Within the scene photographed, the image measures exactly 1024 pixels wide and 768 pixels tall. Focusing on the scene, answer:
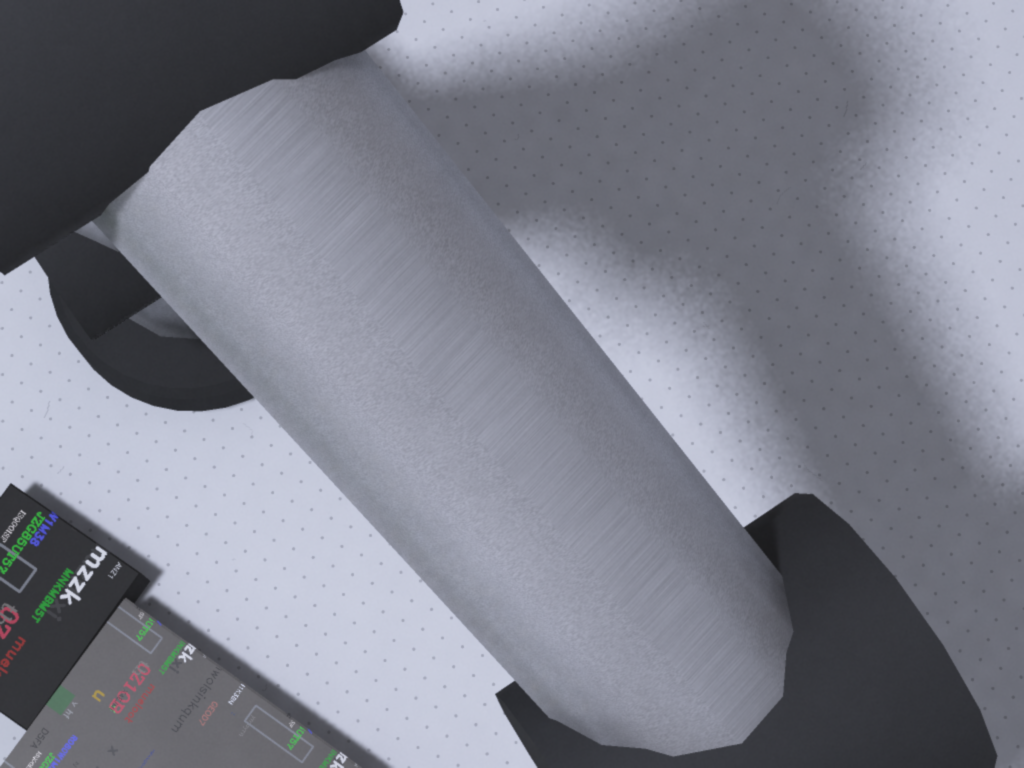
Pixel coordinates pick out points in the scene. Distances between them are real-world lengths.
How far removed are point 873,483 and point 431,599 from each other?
203 millimetres

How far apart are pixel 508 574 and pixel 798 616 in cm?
9.2

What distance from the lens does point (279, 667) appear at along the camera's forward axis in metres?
1.030

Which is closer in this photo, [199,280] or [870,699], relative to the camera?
[199,280]

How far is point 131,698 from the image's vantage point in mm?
996

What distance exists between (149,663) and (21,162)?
0.552 meters

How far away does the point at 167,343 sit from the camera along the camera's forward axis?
1024 millimetres

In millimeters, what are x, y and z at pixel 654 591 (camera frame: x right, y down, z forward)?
(35, 51, 582)

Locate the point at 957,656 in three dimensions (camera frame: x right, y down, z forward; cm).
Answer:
(19.5, 11.9, 103.1)

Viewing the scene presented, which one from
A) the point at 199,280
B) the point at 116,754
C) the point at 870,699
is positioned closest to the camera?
the point at 199,280

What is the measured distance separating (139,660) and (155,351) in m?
0.134

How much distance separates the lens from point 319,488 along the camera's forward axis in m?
1.046

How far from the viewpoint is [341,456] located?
0.552m

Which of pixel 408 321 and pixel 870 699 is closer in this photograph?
pixel 408 321

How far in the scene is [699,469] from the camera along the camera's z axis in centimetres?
104.8

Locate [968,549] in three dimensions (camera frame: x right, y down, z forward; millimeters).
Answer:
(202, 73, 1041)

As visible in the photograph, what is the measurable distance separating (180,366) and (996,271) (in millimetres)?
369

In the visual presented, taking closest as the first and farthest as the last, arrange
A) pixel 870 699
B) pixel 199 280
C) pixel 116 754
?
pixel 199 280 < pixel 870 699 < pixel 116 754

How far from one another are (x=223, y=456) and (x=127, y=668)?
4.24 inches

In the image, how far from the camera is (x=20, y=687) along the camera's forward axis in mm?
1000

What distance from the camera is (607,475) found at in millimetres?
567

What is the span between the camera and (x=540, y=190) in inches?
42.33

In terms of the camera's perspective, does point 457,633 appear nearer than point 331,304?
No
